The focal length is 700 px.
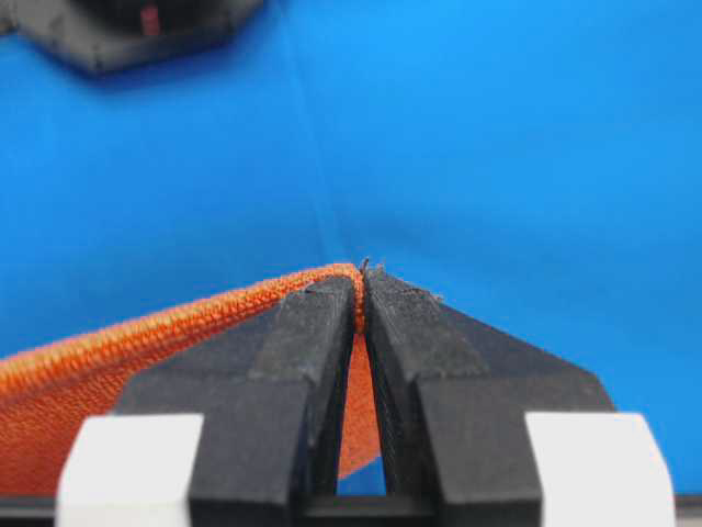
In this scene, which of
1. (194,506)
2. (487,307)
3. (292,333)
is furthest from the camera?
(487,307)

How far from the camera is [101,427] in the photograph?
2.79 inches

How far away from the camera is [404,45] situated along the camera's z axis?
0.398 metres

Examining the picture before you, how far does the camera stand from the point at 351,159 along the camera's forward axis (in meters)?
0.365

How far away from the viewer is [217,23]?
40.9cm

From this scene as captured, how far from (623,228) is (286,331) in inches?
10.53

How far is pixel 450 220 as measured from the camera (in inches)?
13.38

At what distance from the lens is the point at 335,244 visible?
1.123 ft

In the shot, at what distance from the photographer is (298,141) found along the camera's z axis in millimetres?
376

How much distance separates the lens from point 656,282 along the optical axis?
310 mm

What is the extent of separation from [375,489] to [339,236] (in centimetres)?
12.3

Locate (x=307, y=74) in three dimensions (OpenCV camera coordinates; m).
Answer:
(-0.018, -0.105, 0.398)

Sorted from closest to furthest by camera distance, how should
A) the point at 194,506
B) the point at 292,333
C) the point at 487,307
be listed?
the point at 194,506, the point at 292,333, the point at 487,307

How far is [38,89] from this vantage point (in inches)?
16.59

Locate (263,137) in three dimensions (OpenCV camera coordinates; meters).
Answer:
(-0.041, -0.066, 0.381)

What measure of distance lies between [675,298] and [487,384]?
26.3cm

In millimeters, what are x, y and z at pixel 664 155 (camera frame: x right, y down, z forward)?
(160, -51, 341)

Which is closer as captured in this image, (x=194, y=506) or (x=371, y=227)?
(x=194, y=506)

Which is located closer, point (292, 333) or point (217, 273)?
point (292, 333)

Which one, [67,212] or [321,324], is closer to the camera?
[321,324]

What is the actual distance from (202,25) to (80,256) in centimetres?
15.3

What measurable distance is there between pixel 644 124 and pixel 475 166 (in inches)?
3.46

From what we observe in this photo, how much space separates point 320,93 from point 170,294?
14.0 centimetres
